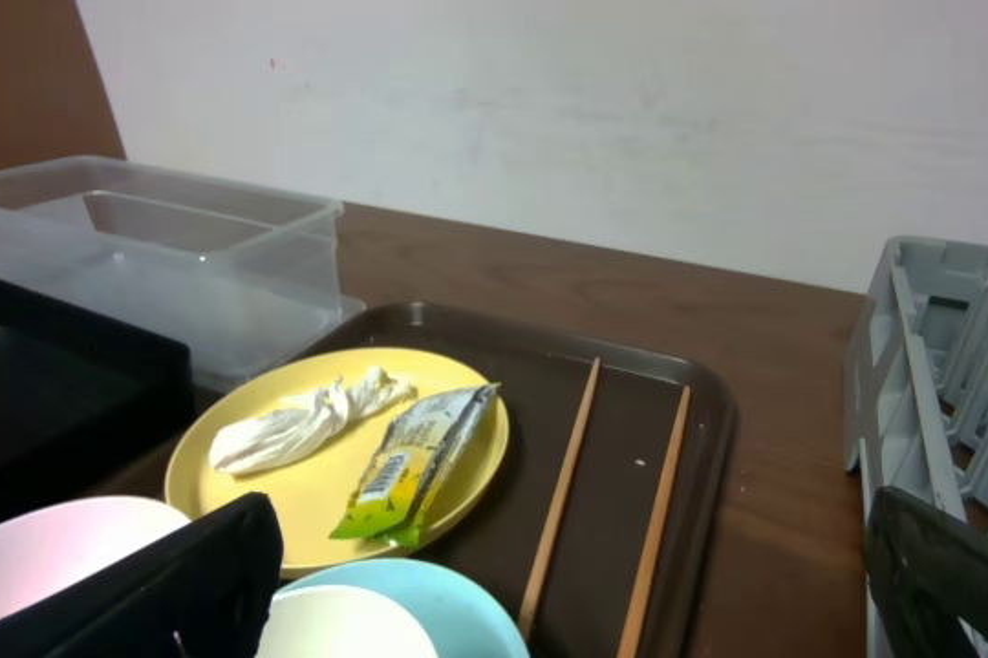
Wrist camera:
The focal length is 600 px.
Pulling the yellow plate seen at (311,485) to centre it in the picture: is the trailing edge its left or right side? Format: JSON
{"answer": "left"}
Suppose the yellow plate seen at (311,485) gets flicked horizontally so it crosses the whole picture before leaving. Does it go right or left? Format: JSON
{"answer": "right"}
